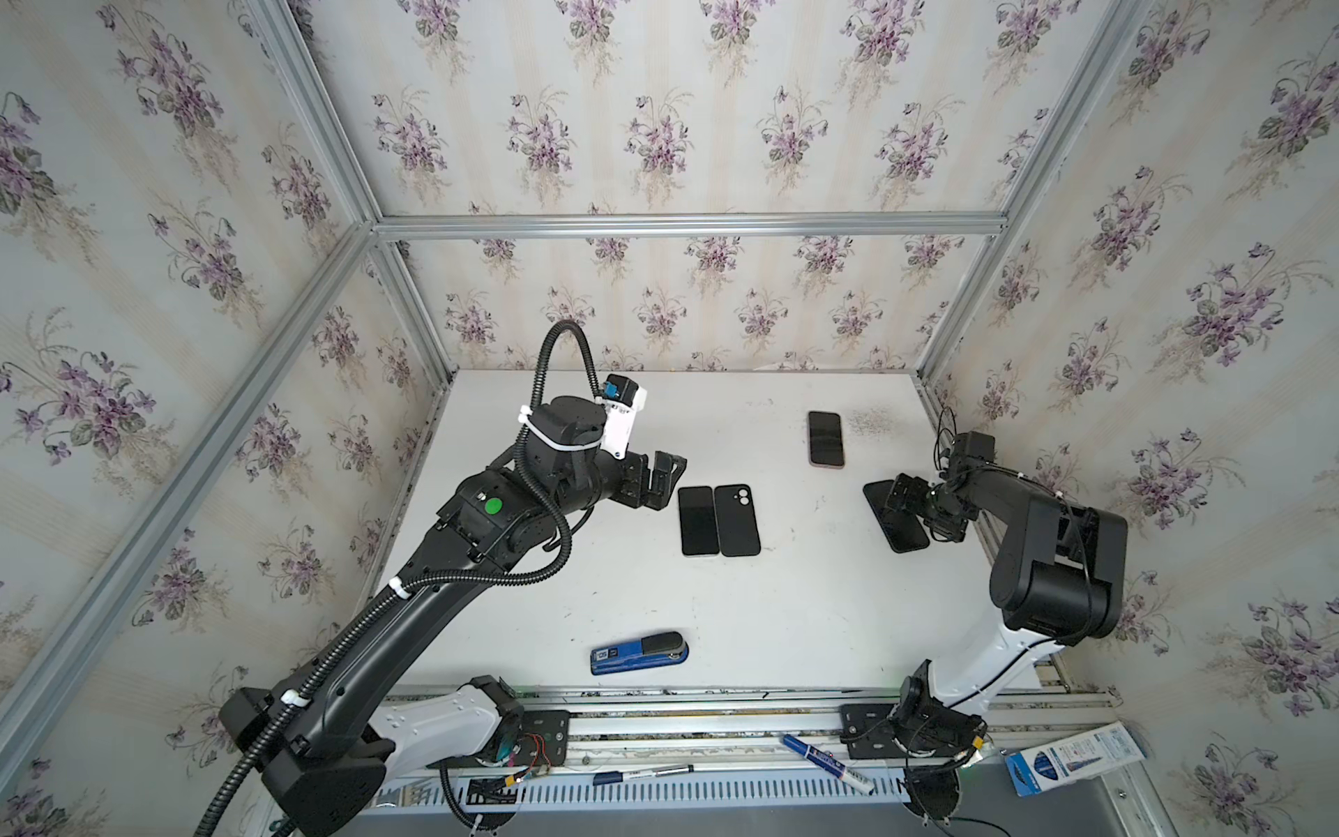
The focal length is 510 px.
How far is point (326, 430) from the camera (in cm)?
86.7
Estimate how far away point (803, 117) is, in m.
0.891
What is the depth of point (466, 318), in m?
1.185
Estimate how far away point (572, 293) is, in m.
1.149
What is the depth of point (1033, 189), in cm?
91.9
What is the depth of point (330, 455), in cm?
87.6
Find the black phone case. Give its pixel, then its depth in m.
(738, 524), 0.979 m
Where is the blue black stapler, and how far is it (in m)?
(656, 649), 0.779 m
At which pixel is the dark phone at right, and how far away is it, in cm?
(823, 427), 114.0 cm
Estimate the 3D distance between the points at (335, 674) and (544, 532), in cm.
18.4
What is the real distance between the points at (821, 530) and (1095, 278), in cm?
61.1
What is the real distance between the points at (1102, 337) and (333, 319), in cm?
127.2
